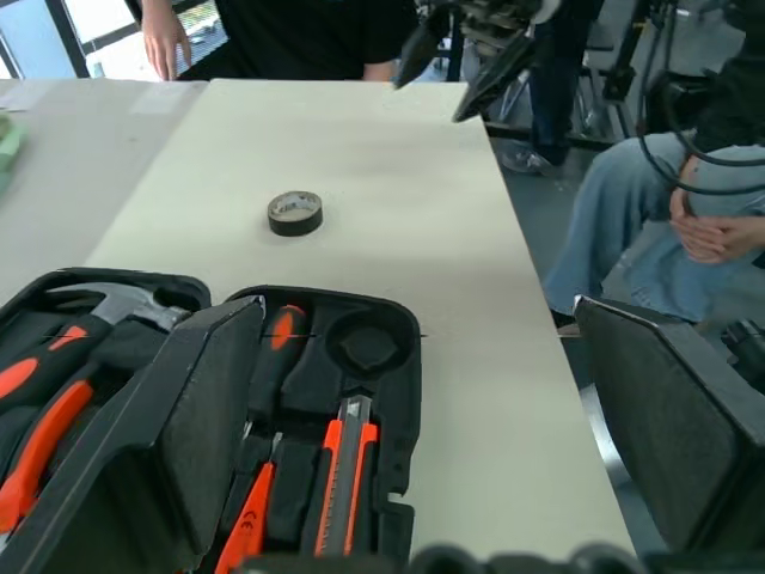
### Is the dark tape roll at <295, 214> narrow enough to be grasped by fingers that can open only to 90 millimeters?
Yes.

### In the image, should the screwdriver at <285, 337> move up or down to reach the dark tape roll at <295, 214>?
Up.

